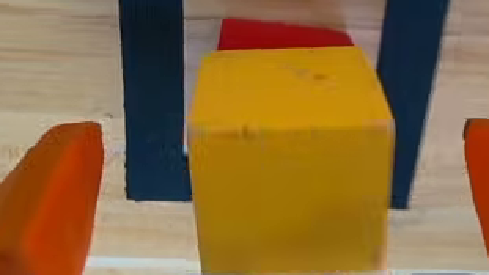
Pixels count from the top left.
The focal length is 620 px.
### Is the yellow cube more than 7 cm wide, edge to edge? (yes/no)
No.

